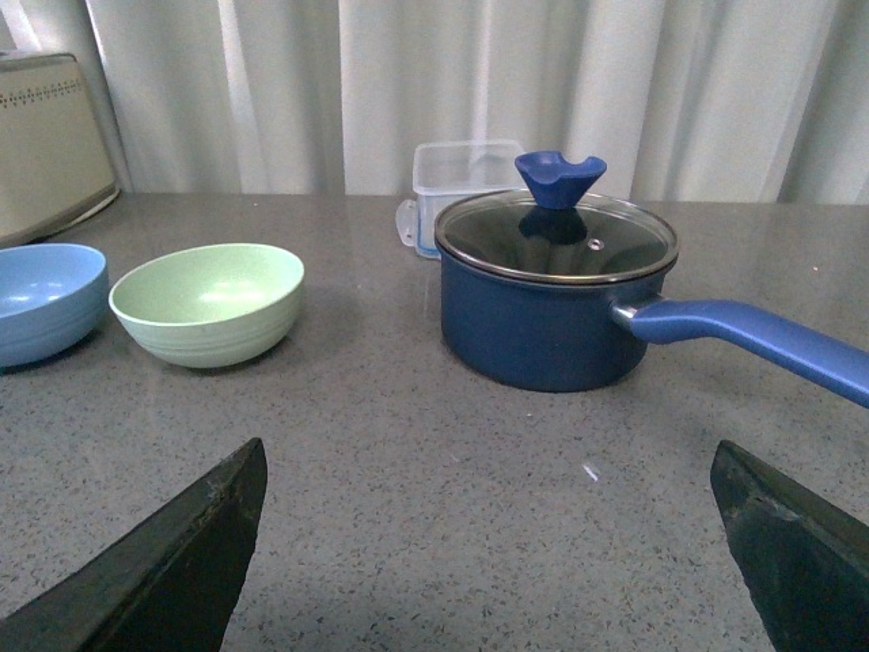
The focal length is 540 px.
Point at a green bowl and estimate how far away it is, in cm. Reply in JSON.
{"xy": [204, 306], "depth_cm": 42.8}
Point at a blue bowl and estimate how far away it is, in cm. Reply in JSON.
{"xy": [52, 284], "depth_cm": 44.5}
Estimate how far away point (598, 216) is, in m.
0.386
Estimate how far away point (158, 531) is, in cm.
7.3
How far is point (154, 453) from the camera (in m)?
0.313
